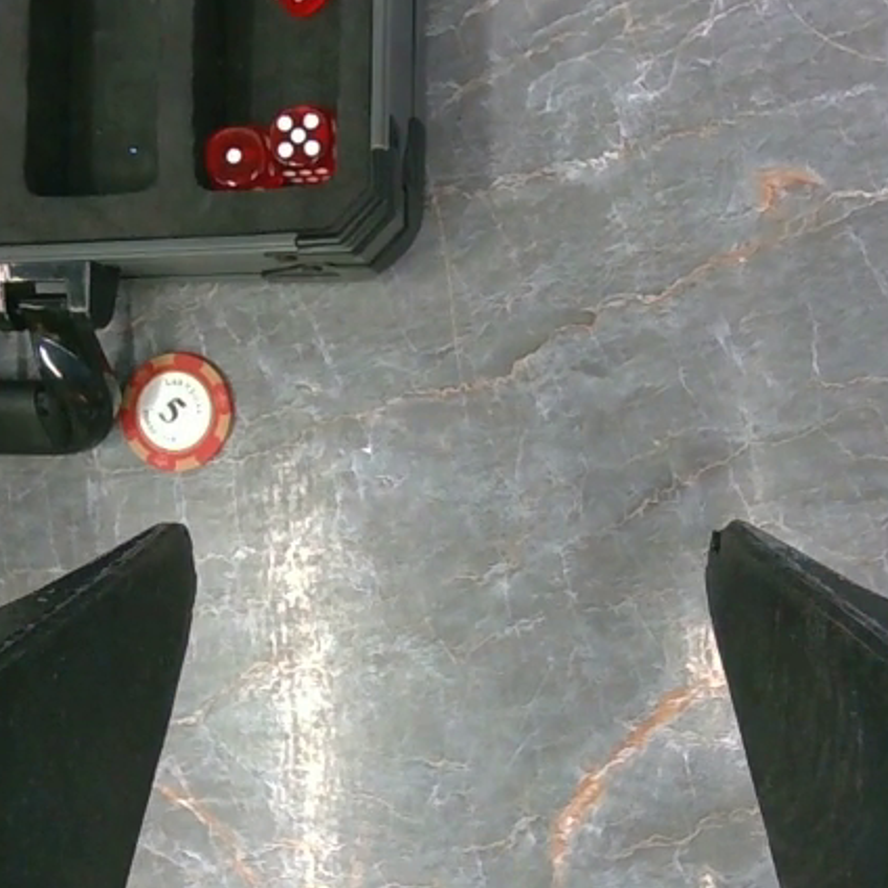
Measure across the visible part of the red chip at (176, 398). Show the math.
Actual span: about 3.9 cm
Endpoints: (176, 352), (176, 470)
Apparent span = 470 - 352 = 118 px
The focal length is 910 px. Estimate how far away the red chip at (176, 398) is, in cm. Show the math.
Distance = focal length * actual span / apparent span = 910 * 3.9 / 118 = 30.1 cm
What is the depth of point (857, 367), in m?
0.27
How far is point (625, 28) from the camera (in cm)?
28.4
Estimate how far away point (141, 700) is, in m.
0.12
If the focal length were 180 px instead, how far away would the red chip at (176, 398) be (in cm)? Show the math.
Distance = focal length * actual span / apparent span = 180 * 3.9 / 118 = 5.9 cm
